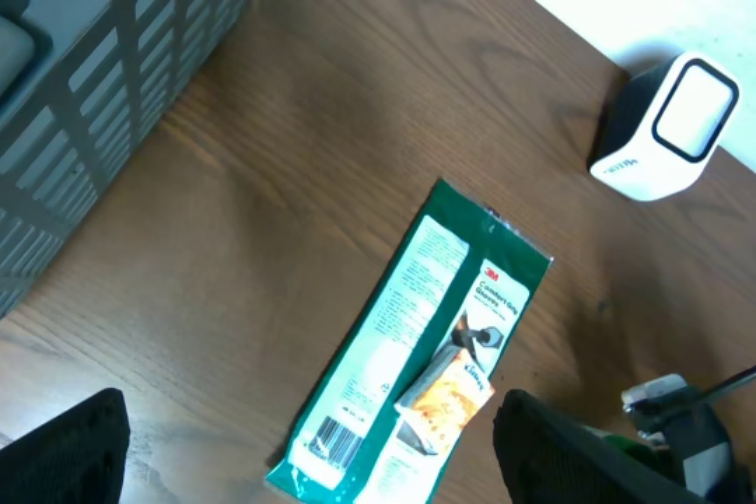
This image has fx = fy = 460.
my fingertips and the package at (448, 300): how far apart? In cm, please. Digits only. Answer: 33.2
Which direction and how far sideways to align the fingertips with the barcode at (333, 445)? In cm, please. Digits only. Count right as positive. Answer: 1.6
Question for the scene: gripper goes 40 cm ahead in its facing direction — is the barcode at (333, 445) still beyond it? Answer: No.
